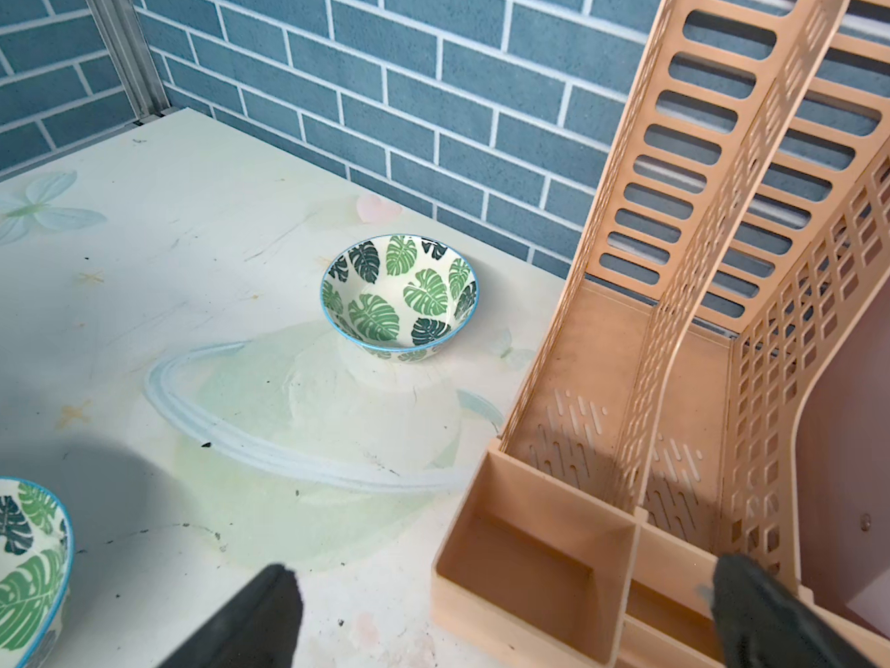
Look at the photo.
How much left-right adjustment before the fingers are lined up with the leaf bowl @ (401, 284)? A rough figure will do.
left 9 cm
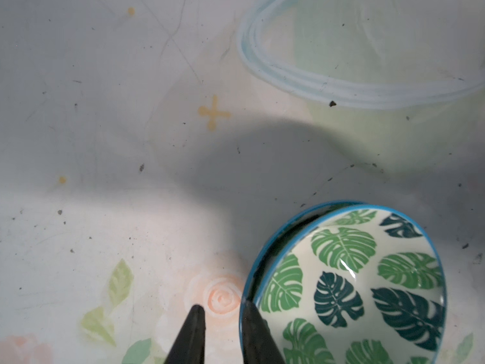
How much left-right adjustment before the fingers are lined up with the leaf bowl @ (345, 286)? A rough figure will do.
right 9 cm
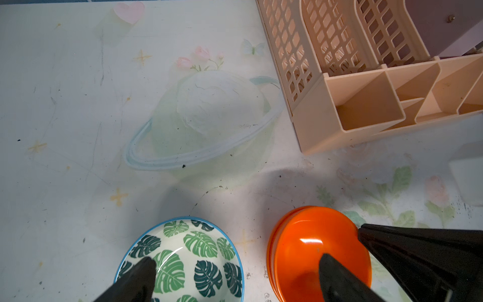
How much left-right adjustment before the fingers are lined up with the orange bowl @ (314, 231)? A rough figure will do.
right 10 cm
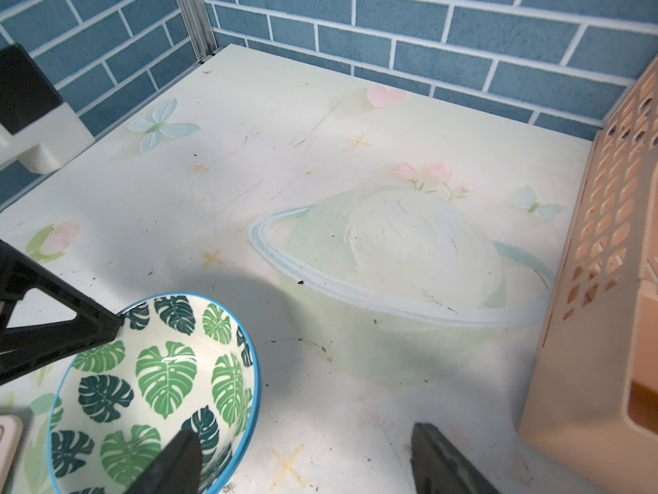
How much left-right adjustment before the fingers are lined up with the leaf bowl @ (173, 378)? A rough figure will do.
left 9 cm
